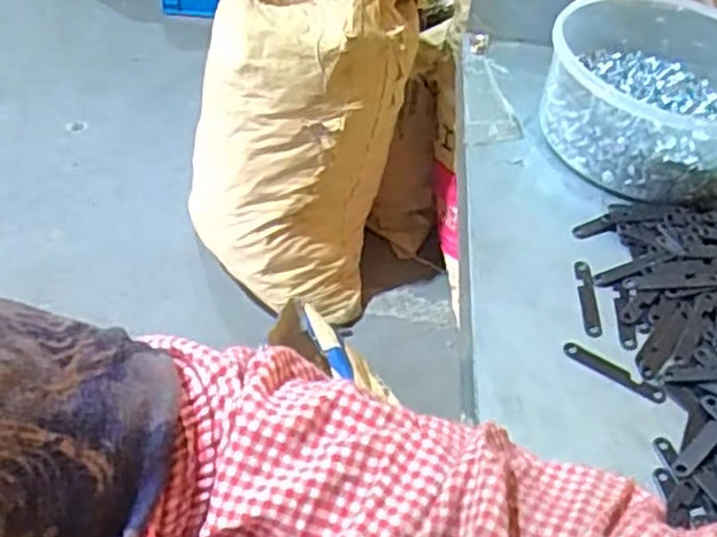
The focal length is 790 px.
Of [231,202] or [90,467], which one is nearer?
[90,467]

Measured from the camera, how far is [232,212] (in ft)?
4.39

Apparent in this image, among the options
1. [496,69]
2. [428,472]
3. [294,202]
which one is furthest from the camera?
[294,202]

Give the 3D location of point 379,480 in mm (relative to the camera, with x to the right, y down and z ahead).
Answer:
(7, 69, 259)

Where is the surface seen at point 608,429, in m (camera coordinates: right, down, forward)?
(0.116, 0.075, 0.362)

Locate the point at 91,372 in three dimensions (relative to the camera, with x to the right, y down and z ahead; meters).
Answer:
(-0.082, 0.032, 0.250)

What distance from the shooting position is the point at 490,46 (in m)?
0.59

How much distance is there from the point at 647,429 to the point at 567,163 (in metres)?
0.19

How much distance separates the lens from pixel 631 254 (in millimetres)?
438

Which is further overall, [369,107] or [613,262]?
[369,107]

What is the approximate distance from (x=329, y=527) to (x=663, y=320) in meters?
0.23

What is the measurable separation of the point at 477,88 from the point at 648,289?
20.5 cm

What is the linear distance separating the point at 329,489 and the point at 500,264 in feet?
0.67

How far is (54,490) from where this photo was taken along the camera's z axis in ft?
0.76

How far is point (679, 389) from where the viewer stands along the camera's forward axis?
0.37 metres

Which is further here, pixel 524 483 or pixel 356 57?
pixel 356 57

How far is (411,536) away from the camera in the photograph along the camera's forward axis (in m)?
0.25

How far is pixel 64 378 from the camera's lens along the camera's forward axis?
243 mm

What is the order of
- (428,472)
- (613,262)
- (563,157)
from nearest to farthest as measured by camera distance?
1. (428,472)
2. (613,262)
3. (563,157)

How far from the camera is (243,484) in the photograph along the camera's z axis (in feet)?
0.85

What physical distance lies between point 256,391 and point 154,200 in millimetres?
1454

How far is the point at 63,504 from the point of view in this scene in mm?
235
